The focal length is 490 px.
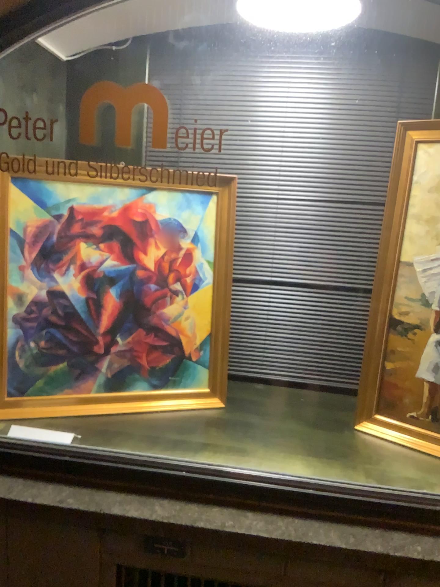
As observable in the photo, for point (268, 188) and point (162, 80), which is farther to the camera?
point (162, 80)

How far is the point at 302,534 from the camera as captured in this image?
1.29 meters

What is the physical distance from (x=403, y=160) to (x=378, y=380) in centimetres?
84

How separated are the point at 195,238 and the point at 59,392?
0.75m

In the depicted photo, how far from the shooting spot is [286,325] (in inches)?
71.6

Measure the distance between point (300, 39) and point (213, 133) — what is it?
88cm

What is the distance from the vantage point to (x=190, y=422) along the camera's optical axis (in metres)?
1.78

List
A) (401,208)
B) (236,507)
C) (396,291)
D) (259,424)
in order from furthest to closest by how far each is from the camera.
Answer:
(259,424) → (396,291) → (236,507) → (401,208)

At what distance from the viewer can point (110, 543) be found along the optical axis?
1402 millimetres

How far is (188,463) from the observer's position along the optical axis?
1.46 m

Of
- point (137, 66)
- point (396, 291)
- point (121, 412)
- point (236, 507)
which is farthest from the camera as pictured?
point (137, 66)

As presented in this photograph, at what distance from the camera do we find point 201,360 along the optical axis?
1741 millimetres

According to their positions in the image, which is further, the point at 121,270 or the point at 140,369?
the point at 140,369

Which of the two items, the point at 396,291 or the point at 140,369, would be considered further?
the point at 140,369

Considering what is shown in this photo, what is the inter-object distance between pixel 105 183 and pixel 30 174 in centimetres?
22

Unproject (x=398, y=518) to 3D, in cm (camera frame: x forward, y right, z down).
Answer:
(137, 50, 64)

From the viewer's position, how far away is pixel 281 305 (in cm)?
181

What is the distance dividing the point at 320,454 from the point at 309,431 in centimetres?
14

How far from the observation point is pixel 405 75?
2.01 metres

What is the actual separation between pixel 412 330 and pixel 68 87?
1724 millimetres

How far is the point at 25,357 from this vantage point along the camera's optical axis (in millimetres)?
1762

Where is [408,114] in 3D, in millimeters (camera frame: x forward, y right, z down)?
(2021, 772, -705)

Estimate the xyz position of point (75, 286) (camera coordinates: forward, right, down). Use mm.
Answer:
(1802, -523, -2)
